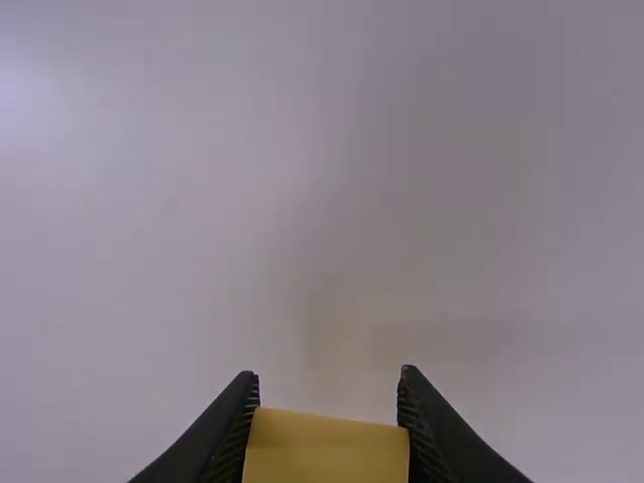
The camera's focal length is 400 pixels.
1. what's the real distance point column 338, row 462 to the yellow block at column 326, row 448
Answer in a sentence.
distance from point column 338, row 462 to the yellow block at column 326, row 448 is roughly 4 mm
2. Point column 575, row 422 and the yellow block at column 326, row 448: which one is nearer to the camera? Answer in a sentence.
Looking at point column 575, row 422 and the yellow block at column 326, row 448, the camera sits closer to the yellow block at column 326, row 448.
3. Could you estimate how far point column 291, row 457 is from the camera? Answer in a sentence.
Point column 291, row 457 appears at a camera distance of 79 mm.
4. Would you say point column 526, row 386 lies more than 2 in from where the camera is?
yes
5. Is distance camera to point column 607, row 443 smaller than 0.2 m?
yes
